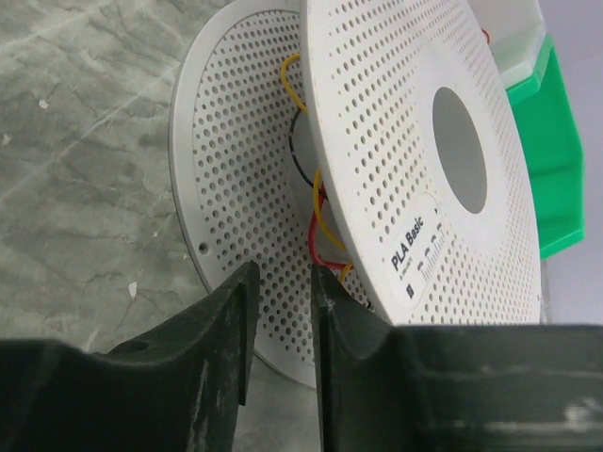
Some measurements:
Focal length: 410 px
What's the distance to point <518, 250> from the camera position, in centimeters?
19.4 cm
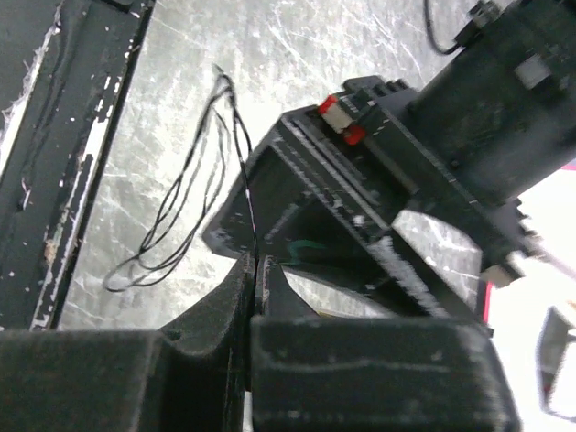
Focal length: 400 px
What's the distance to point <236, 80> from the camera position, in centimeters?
40.4 cm
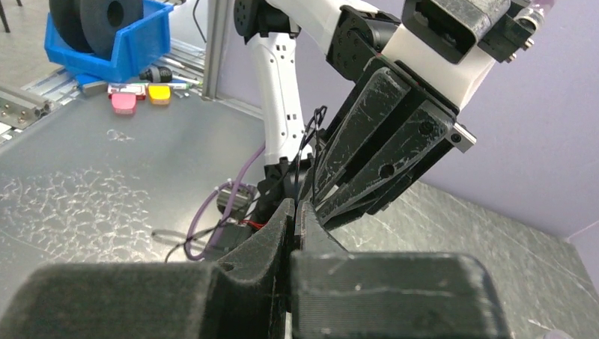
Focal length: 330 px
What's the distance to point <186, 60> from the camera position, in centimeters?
85.6 cm
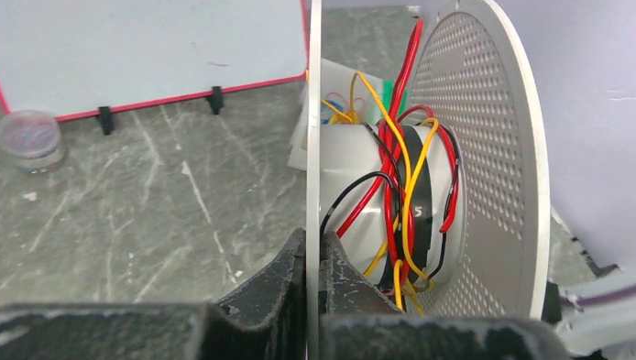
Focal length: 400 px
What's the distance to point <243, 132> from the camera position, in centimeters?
61.5 cm
